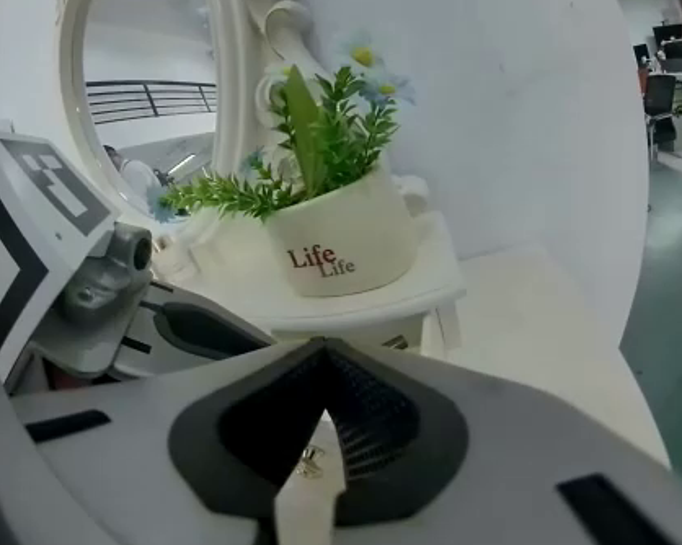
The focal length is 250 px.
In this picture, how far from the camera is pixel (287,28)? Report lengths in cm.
17.0 cm
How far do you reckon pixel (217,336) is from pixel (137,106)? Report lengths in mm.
5356 mm
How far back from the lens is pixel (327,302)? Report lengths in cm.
19.9 cm
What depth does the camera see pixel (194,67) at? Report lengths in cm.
337.9 cm
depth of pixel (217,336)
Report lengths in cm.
14.2 cm
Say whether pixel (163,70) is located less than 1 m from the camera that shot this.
No
